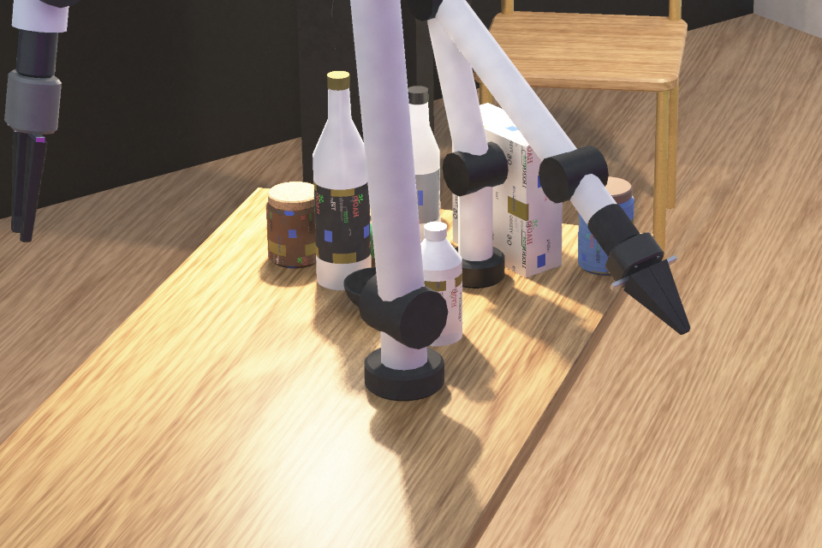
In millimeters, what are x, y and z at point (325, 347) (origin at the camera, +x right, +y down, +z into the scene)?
(-112, 96, 3374)

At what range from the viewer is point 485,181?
3.478 meters

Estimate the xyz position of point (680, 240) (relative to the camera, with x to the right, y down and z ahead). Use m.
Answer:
(0.609, -0.077, 5.818)

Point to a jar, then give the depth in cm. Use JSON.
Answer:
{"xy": [291, 225], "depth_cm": 356.9}

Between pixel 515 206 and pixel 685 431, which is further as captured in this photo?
pixel 685 431

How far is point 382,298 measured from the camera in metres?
3.203

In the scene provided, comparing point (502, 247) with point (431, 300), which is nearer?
point (431, 300)

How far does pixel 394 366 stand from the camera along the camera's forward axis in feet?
10.606

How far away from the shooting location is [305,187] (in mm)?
3605

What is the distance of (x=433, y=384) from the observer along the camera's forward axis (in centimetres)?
323.5

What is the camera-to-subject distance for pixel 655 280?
322.7 centimetres

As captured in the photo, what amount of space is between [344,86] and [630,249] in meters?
0.474

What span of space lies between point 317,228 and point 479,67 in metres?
0.330

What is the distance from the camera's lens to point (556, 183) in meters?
3.293

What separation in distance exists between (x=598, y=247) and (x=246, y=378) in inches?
21.97

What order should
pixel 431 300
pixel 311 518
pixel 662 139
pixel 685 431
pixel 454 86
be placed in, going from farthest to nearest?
pixel 662 139
pixel 685 431
pixel 454 86
pixel 431 300
pixel 311 518

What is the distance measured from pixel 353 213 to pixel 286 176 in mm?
2718

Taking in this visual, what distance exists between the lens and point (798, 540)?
4604 millimetres
